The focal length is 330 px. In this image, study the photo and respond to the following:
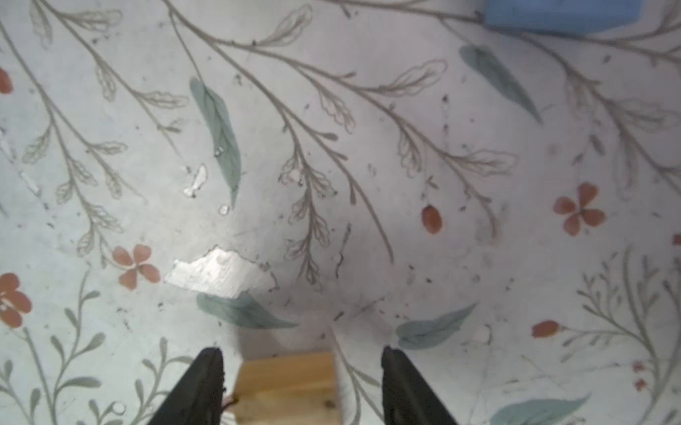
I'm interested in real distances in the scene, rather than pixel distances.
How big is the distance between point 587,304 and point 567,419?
3.9cm

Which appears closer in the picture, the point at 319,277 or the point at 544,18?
the point at 544,18

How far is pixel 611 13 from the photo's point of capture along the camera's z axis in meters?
0.077

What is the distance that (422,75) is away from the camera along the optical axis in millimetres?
91

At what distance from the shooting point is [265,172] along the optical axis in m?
0.094

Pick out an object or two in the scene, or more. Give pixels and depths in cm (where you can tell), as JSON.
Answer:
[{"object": "plain tan block", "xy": [289, 409]}, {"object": "floral bench", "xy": [138, 95], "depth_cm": 8.5}]

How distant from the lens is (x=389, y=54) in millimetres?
89

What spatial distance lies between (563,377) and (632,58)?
9.1cm

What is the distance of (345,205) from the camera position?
99 mm

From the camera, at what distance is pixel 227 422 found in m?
0.116

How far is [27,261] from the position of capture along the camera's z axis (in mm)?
96

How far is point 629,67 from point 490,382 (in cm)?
9.5

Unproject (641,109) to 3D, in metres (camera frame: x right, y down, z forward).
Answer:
(0.081, -0.027, 0.098)

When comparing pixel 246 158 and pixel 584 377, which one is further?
pixel 584 377

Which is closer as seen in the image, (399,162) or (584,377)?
(399,162)

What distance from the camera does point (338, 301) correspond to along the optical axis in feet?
0.352

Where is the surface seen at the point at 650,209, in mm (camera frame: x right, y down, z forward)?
(88, -2, 107)

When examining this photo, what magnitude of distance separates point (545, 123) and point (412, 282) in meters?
0.056
